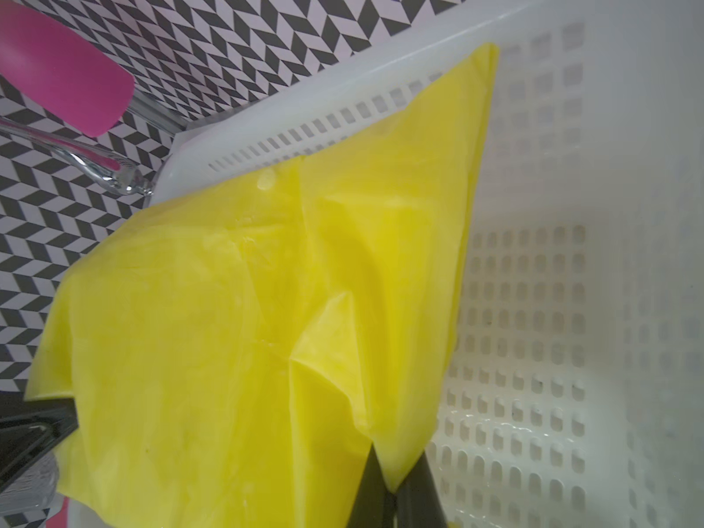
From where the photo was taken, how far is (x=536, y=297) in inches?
6.58

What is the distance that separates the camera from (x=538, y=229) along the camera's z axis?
174 millimetres

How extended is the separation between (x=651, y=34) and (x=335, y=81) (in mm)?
120

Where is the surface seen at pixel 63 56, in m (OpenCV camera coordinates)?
(-0.282, -0.188, 0.301)

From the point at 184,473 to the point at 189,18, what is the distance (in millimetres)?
415

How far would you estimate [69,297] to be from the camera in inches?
7.40

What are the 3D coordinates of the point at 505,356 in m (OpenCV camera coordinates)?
(0.090, 0.050, 0.169)

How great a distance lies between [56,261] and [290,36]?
22.01 inches

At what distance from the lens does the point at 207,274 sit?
14.0 centimetres

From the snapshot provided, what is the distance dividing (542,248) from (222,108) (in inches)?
20.08

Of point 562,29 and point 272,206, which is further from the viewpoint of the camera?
point 272,206

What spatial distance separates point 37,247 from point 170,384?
0.591m

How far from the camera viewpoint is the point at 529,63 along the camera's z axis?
0.116 meters

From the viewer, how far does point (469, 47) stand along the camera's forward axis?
0.381ft

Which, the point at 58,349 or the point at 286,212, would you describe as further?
the point at 58,349

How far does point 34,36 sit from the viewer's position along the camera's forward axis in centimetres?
28.5

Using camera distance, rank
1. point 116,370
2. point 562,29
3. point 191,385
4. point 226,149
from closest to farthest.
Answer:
point 562,29
point 191,385
point 116,370
point 226,149

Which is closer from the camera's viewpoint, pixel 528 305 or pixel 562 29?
pixel 562 29

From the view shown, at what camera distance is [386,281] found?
3.19 inches

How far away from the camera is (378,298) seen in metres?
0.082

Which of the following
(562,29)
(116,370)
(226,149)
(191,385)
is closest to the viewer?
(562,29)

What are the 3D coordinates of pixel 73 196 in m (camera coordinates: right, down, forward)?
(-0.494, -0.111, 0.542)
